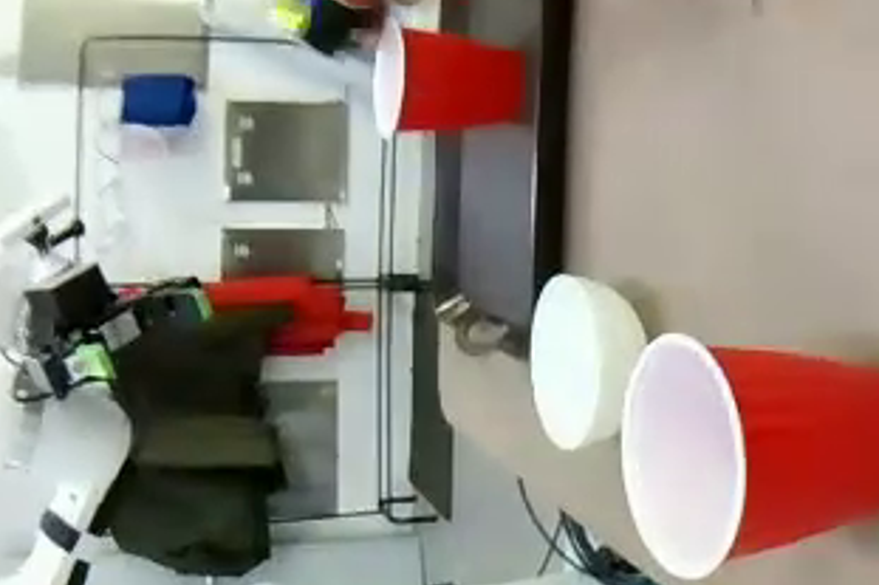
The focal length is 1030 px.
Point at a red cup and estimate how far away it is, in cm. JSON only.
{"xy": [756, 450], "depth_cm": 36.5}
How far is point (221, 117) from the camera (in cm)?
367.3
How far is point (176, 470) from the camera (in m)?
3.845
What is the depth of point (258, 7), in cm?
357.7
